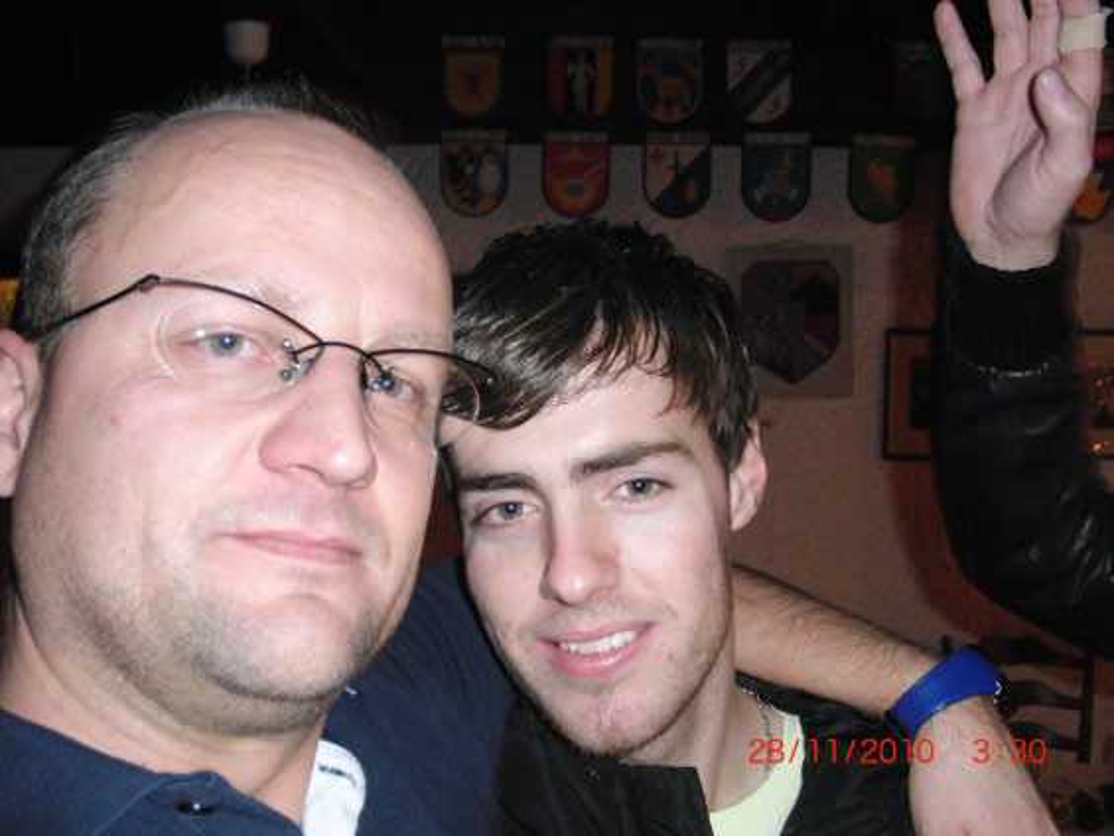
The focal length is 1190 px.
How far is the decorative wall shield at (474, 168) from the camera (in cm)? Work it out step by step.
Edge pixels: (474, 130), (474, 217)
True size ~ 24.0 cm
Apparent size = 217 - 130 = 87 px
Distance from the camera = focal length * true size / apparent size = 1190 * 24.0 / 87 = 328.3 cm
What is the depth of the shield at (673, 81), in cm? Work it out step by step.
Edge pixels: (669, 37), (669, 124)
True size ~ 24.1 cm
Apparent size = 124 - 37 = 87 px
Distance from the camera = focal length * true size / apparent size = 1190 * 24.1 / 87 = 329.6 cm
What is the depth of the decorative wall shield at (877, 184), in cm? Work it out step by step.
Edge pixels: (881, 134), (881, 224)
True size ~ 24.6 cm
Apparent size = 224 - 134 = 90 px
Distance from the camera = focal length * true size / apparent size = 1190 * 24.6 / 90 = 325.3 cm
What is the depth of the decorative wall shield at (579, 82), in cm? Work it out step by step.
Edge pixels: (579, 36), (579, 117)
True size ~ 22.6 cm
Apparent size = 117 - 36 = 81 px
Distance from the camera = focal length * true size / apparent size = 1190 * 22.6 / 81 = 332.0 cm
